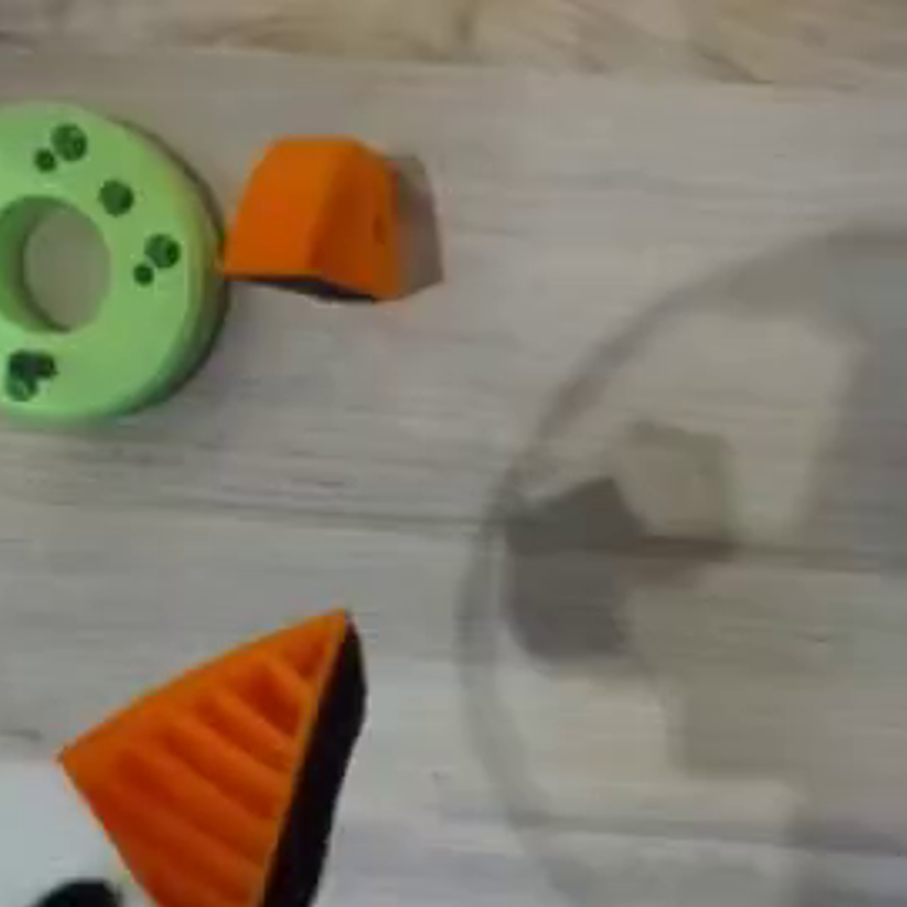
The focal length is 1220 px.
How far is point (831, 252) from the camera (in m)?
0.356
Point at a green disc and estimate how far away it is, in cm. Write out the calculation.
Position in the image: (35, 155)
Opposite edges: (60, 105), (60, 420)
Size in pixels = 420 - 105 = 315 px
Real size ≈ 8.7 cm
Distance = focal length × real size / size in pixels = 1220 × 8.7 / 315 = 33.7 cm
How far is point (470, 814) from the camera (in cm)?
39.0
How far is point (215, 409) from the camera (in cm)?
37.3
